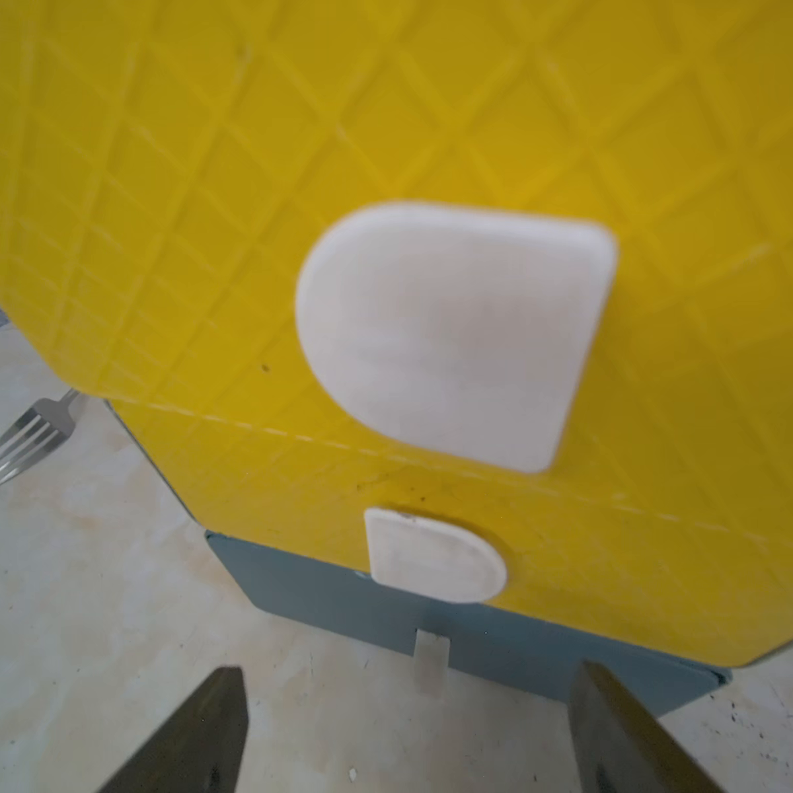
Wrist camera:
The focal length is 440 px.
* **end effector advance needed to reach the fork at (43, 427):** 19 centimetres
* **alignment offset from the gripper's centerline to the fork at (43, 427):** 24 centimetres to the left; 5 centimetres down
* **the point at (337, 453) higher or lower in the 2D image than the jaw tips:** higher
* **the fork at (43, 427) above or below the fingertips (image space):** above
